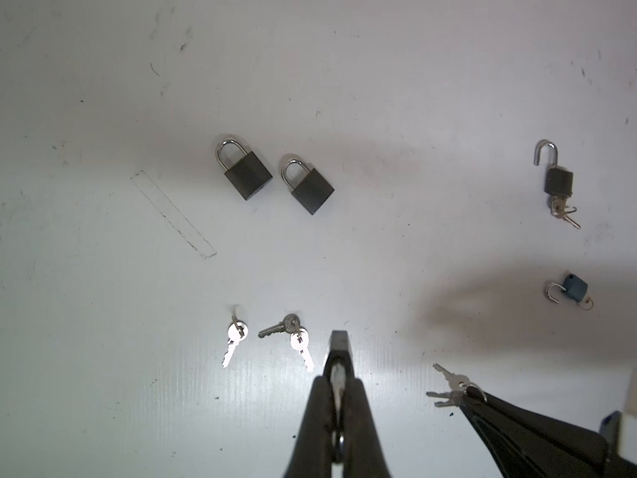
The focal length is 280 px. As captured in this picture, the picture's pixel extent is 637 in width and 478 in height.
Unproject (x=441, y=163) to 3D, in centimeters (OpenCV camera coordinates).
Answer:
(13.7, -7.8, 29.8)

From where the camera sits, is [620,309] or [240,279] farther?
[620,309]

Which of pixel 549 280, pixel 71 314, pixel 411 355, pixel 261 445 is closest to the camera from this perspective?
pixel 71 314

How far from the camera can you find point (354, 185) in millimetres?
283

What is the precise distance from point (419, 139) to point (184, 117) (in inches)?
9.05

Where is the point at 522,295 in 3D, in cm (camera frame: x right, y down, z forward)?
(24.5, 6.3, 31.6)

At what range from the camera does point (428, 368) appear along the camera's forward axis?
297mm

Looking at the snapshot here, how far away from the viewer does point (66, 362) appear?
246 millimetres

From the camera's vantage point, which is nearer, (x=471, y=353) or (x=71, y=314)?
(x=71, y=314)

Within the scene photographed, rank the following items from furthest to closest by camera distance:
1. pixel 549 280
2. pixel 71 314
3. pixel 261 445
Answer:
pixel 549 280 → pixel 261 445 → pixel 71 314

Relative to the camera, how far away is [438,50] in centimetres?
29.7

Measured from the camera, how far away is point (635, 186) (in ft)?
1.129

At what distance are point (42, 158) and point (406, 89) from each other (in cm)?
33.2

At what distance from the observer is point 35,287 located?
0.242m

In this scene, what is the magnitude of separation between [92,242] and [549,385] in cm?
50.5

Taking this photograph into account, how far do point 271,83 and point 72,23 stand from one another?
161mm

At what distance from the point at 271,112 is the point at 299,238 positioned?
4.51 inches

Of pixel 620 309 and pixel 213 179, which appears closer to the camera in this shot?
pixel 213 179

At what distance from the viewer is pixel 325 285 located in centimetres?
27.8

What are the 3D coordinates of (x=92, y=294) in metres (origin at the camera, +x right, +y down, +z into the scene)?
(-0.186, 0.043, 0.248)

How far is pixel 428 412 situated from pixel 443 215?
20.1cm

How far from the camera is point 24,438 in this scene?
0.242 m

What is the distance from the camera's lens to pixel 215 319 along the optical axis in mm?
263
